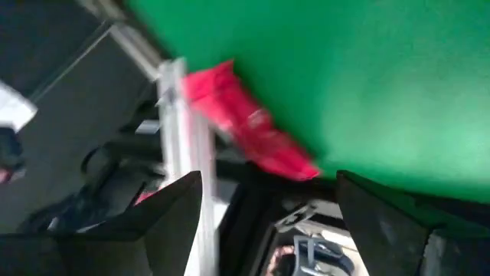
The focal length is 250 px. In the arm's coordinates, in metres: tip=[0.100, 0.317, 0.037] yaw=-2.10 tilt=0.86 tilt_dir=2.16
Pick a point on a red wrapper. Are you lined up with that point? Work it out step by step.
Red wrapper: pixel (249, 130)
Where the gripper would land if lowered vertically: (301, 122)
Gap right in the picture ~ -0.021 m
Gap up in the picture ~ -0.004 m
Picture right, in the arm's axes = (cos(yaw), sin(yaw)) = (cos(-2.10), sin(-2.10)) = (-0.505, -0.863)
Picture up, in the arm's axes = (-sin(yaw), cos(yaw)) = (0.863, -0.505)
Move = gap right * picture right + gap up * picture up = -0.021 * (-0.505, -0.863) + (-0.004) * (0.863, -0.505) = (0.007, 0.020) m
Goal = tip + move = (0.100, 0.317) + (0.007, 0.020) = (0.107, 0.337) m
Length of the move = sqrt(0.007**2 + 0.020**2) = 0.021 m
Lined up (within 0.02 m)? 0.021 >= 0.02, so no
